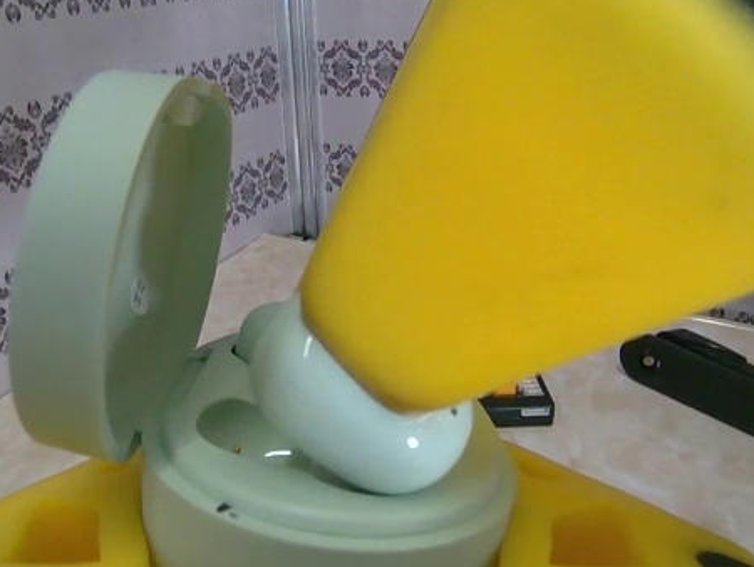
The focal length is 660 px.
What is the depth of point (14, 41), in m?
0.535
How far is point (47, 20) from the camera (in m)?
0.558
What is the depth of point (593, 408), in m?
0.512
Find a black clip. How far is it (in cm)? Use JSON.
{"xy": [686, 366], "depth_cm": 50.3}
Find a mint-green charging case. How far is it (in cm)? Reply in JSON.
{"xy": [268, 547], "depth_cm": 5.4}
